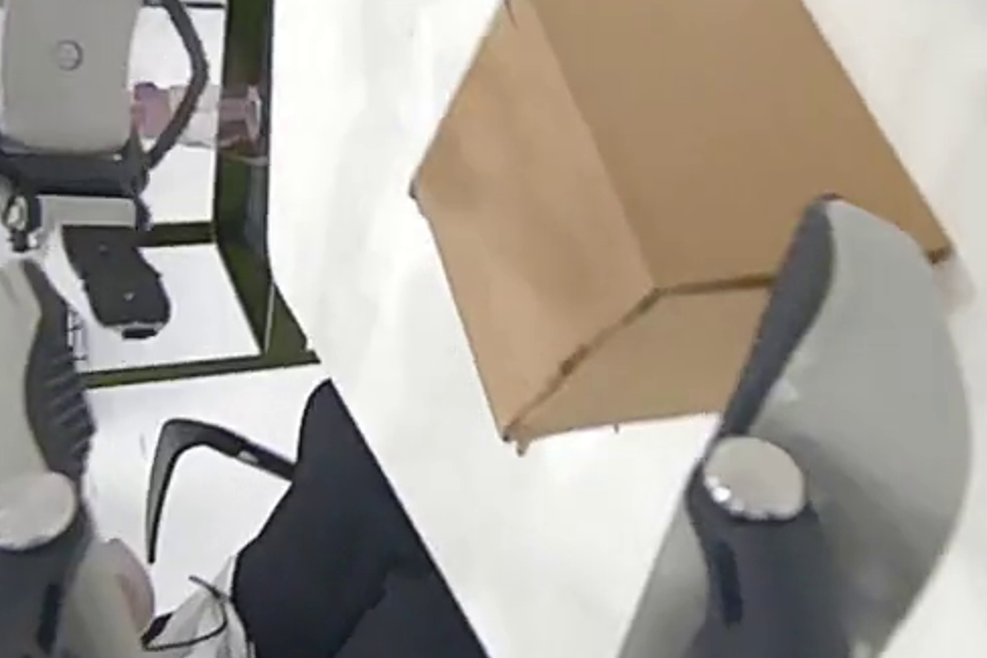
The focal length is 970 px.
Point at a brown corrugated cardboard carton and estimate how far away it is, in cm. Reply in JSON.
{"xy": [631, 150], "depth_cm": 19.9}
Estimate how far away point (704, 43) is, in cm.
22.4
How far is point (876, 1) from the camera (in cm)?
22.4
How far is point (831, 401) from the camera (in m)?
0.088
